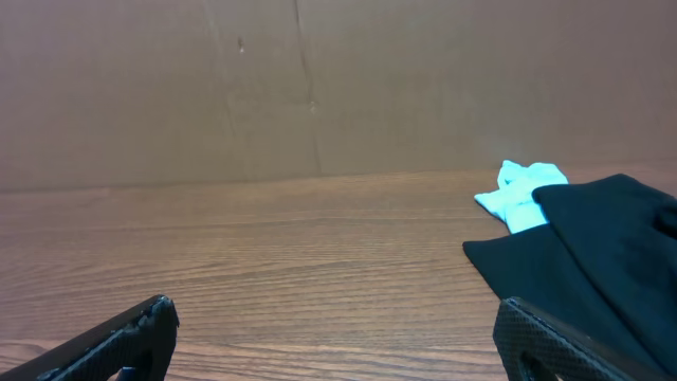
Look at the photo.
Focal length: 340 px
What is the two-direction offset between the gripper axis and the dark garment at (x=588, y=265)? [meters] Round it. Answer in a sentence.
To center the dark garment at (x=588, y=265) on the tool axis, the gripper moves 0.25 meters to the right and 0.13 meters down.
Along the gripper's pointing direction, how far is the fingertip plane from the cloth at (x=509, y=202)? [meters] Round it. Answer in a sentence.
Ignoring sideways offset, the cloth at (x=509, y=202) is ahead of the fingertips along the tool axis by 0.35 meters.
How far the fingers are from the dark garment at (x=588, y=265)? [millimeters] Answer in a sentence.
The gap between the jaw tips and the dark garment at (x=588, y=265) is about 345 millimeters.
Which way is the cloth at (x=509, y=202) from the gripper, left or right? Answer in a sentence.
The side of the gripper that the cloth at (x=509, y=202) is on is the right.
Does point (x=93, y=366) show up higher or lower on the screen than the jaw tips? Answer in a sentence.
Point (x=93, y=366) is lower in the camera image.
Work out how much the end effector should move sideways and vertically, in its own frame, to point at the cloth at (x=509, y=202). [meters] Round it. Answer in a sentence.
The alignment correction needed for the cloth at (x=509, y=202) in the gripper's frame is 0.24 meters to the right and 0.14 meters down.
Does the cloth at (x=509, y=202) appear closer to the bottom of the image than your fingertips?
No.
